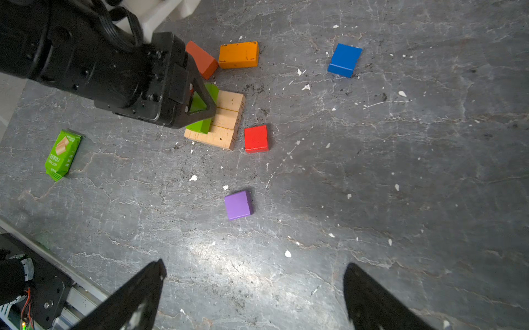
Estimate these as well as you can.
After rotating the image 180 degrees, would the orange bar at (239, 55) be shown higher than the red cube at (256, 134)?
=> no
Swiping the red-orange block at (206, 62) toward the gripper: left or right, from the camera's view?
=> right
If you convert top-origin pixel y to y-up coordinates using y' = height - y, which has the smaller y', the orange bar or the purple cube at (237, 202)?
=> the purple cube
